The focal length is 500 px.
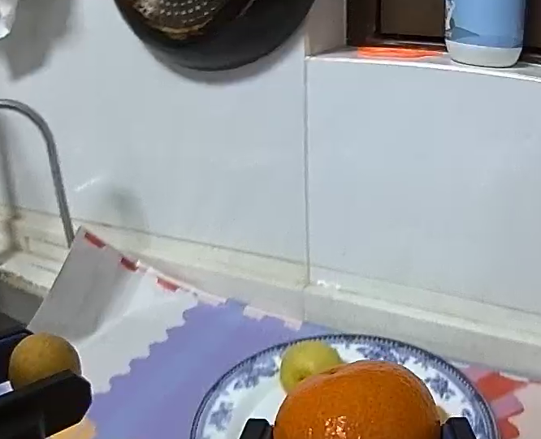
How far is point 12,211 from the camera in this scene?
0.717 m

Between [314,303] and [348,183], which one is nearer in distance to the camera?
[348,183]

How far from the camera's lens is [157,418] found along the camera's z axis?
0.368m

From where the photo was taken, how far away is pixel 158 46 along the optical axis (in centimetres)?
42.4

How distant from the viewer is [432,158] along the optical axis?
0.362m

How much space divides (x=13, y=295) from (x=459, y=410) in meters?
0.569

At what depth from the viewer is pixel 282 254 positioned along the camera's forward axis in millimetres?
471

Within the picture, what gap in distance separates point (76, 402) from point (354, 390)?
90 millimetres

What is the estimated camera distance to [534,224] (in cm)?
33.5

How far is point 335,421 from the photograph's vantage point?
0.331 feet

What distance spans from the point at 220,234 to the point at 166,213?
0.074m

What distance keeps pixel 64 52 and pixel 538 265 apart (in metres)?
0.539

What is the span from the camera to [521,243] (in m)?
0.346

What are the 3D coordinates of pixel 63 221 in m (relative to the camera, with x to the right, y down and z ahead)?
(-0.208, -0.004, 0.473)

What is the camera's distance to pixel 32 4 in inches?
21.17

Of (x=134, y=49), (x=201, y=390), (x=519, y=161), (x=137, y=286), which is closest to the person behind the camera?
(x=519, y=161)

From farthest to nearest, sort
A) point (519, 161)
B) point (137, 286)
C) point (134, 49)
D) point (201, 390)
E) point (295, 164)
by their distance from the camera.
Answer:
point (137, 286)
point (134, 49)
point (295, 164)
point (201, 390)
point (519, 161)

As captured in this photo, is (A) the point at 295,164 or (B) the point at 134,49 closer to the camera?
(A) the point at 295,164

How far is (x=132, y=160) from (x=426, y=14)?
1.085 ft

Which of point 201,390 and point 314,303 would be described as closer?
point 201,390

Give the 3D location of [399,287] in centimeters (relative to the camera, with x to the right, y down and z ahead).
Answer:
(11.0, 5.8, 41.6)

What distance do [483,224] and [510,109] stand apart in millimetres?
92

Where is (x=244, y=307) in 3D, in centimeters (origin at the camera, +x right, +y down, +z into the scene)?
(-2.7, 8.6, 49.1)
